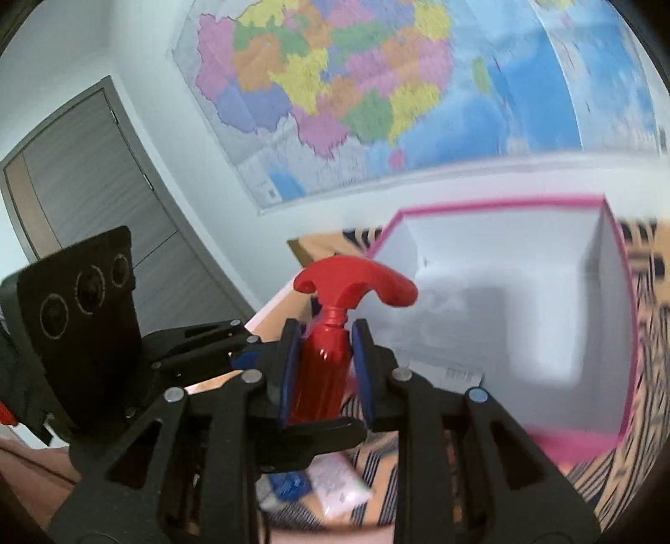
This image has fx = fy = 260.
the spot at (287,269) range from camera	915 mm
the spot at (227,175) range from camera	748 mm
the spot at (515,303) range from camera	246 mm
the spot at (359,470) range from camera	197 mm
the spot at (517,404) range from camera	163 mm
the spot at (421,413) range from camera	61 mm
